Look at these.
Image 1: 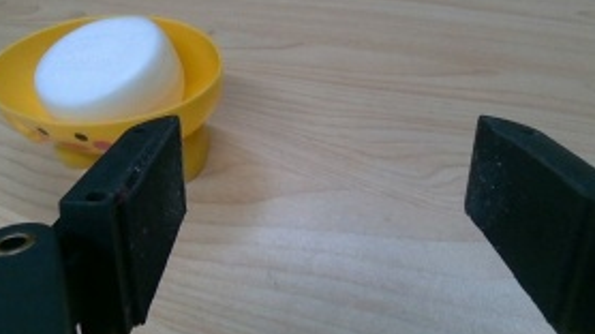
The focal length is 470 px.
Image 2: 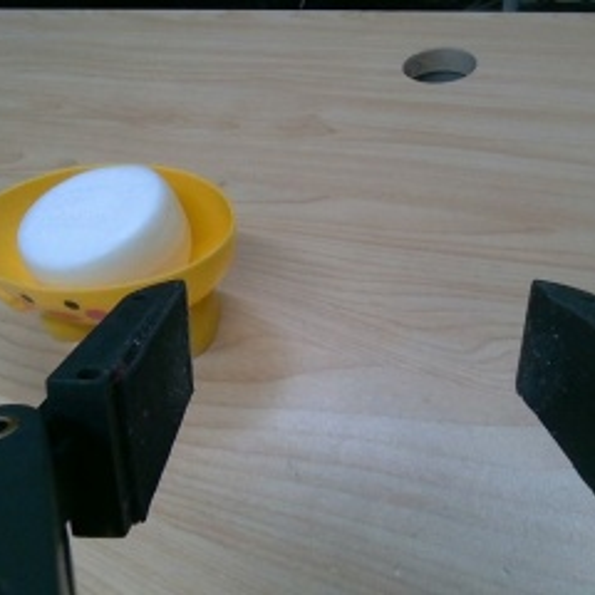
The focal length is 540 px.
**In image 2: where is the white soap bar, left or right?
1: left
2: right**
1

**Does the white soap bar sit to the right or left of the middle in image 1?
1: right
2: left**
2

